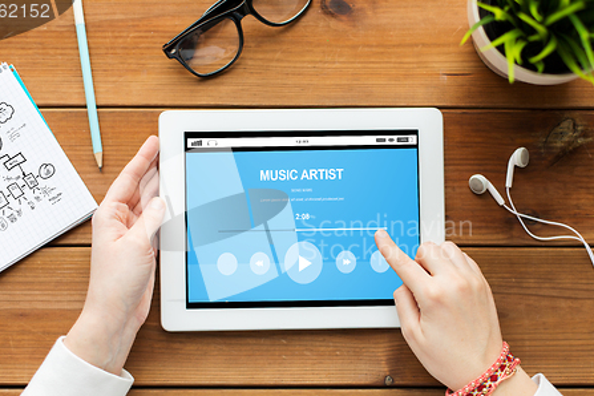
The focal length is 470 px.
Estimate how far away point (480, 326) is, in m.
0.371
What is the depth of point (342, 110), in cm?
40.7
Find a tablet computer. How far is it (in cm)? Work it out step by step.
Pixel: (293, 213)
Edge pixels: (162, 253), (441, 170)
Span in pixels = √((441 - 162)² + (253 - 170)²) = 291 px
Real span ≈ 24.8 cm
Distance = focal length · real span / span in pixels = 470 · 24.8 / 291 = 40.1 cm
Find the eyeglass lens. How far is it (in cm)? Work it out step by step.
Pixel: (211, 47)
Edge pixels: (185, 61), (238, 31)
Span in pixels = √((238 - 185)² + (61 - 31)²) = 61 px
Real span ≈ 5.4 cm
Distance = focal length · real span / span in pixels = 470 · 5.4 / 61 = 41.6 cm
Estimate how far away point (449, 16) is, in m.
0.423
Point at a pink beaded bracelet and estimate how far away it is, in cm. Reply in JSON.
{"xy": [485, 383], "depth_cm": 36.6}
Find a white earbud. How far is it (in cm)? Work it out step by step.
Pixel: (518, 162)
Edge pixels: (501, 205), (524, 148)
Span in pixels = √((524 - 501)² + (205 - 148)²) = 61 px
Real span ≈ 5.3 cm
Distance = focal length · real span / span in pixels = 470 · 5.3 / 61 = 40.8 cm
